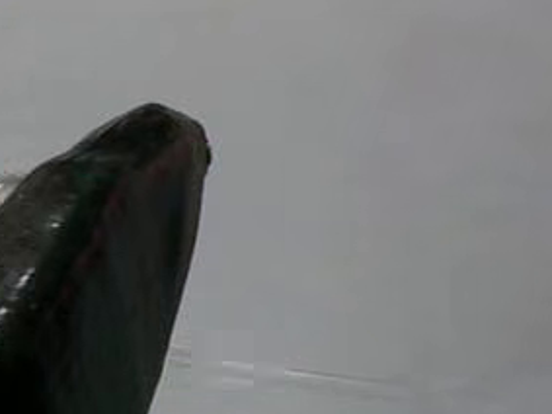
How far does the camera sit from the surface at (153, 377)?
Its depth is about 3.6 inches.
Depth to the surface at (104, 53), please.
16.6 inches.
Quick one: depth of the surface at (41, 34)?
17.2 inches.
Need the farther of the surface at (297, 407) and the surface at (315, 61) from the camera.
It would be the surface at (315, 61).
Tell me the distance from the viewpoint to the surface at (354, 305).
Approximately 11.0 inches.
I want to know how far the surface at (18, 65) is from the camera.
Around 16.2 inches.
